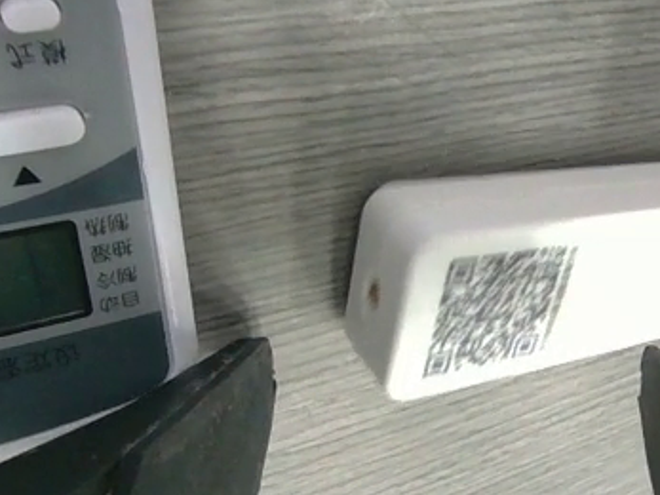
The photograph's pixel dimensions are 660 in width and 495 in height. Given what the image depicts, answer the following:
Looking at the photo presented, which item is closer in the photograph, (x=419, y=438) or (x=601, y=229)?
(x=601, y=229)

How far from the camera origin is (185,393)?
0.120 m

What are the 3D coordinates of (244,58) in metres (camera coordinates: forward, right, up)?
(0.126, -0.012, 0.028)

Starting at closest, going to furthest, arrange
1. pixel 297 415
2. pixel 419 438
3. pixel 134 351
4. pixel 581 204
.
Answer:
pixel 134 351
pixel 581 204
pixel 297 415
pixel 419 438

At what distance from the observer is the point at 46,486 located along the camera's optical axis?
0.088m

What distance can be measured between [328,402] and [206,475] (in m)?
0.060

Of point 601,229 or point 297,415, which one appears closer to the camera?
point 601,229

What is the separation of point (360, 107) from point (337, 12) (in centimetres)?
1.7

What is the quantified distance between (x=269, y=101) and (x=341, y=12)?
1.8 centimetres

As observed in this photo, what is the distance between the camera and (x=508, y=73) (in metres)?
0.146

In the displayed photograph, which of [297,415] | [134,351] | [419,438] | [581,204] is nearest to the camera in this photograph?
[134,351]

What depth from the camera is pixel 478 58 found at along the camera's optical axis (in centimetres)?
14.1

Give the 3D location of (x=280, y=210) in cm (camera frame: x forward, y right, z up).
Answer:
(14.3, -0.8, 0.6)

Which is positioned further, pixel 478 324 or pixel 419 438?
pixel 419 438

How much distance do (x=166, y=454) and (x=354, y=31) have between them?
69 mm

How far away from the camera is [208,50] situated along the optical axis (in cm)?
12.3

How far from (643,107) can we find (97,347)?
0.375 ft

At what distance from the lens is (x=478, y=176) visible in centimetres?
15.6

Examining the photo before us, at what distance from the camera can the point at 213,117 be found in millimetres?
129

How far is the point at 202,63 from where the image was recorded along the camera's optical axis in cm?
12.4

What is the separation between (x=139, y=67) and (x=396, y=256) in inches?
2.05

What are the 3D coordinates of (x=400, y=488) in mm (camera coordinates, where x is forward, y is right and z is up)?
(201, 18, -59)

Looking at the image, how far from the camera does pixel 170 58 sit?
4.79 inches
